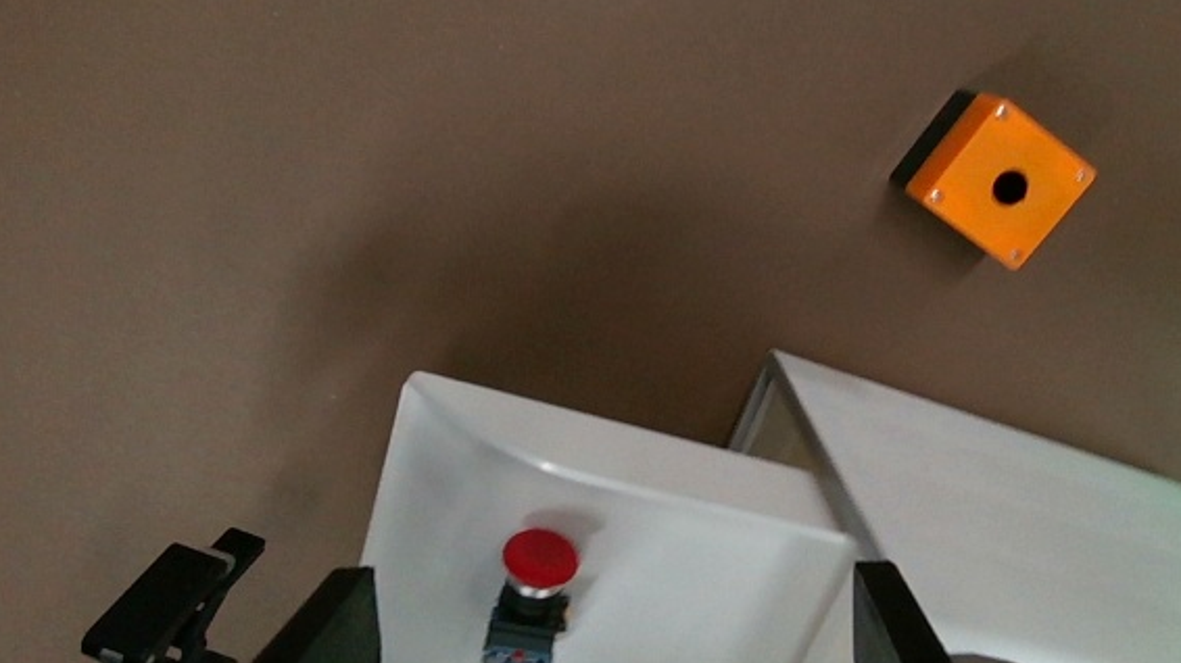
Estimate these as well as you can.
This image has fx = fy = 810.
how far is it the orange box located at column 998, row 180 to the drawer located at column 447, row 472
a: 8 in
b: 14 in
b

Next: the orange box located at column 998, row 180 or the red button located at column 537, row 582, which is closer to the camera?
a: the orange box
b: the red button
b

What's the z-distance of the drawer located at column 447, row 472 from the camera?
a: 7 in
b: 72 in
c: 34 in
d: 16 in
d

